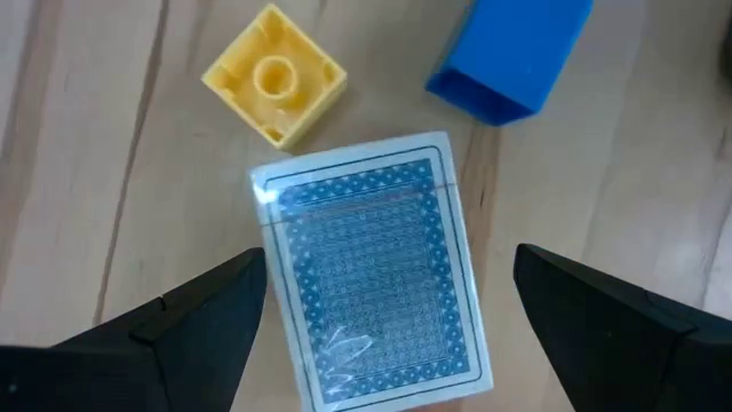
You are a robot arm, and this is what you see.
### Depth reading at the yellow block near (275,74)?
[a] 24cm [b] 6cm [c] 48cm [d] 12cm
[d]

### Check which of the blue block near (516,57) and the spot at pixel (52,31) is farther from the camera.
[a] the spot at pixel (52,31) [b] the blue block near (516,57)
[a]

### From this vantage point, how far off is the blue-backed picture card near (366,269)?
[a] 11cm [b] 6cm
[a]

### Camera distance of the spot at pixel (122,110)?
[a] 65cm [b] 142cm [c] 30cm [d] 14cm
[d]

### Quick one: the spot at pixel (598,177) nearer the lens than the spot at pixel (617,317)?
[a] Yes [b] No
[b]

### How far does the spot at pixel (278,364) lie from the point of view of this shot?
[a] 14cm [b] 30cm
[a]

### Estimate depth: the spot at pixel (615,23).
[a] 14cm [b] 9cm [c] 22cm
[a]

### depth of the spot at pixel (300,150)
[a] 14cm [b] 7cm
[a]

